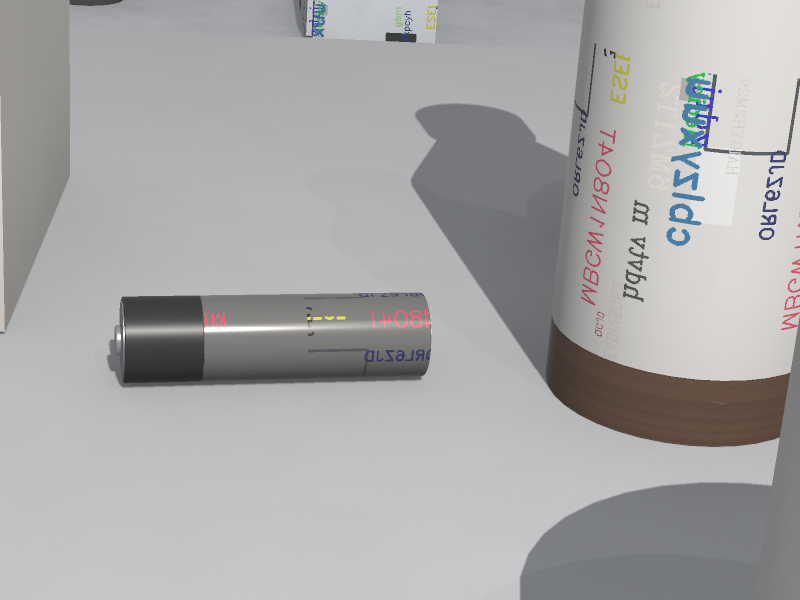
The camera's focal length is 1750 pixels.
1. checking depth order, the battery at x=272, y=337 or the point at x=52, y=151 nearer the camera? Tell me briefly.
Closer: the battery at x=272, y=337
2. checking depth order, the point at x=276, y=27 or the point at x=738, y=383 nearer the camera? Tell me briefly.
Closer: the point at x=738, y=383
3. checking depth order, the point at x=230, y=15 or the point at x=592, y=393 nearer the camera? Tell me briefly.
Closer: the point at x=592, y=393
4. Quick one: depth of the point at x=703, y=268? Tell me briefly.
0.345 metres.
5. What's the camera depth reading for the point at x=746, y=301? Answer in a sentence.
Its depth is about 0.348 metres.
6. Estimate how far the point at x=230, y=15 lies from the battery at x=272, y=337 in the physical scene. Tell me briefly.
About 1.000 metres.
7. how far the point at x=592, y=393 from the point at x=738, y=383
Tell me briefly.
Around 0.030 metres, point to point.
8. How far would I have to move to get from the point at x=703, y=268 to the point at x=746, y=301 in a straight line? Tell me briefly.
0.012 metres or so.
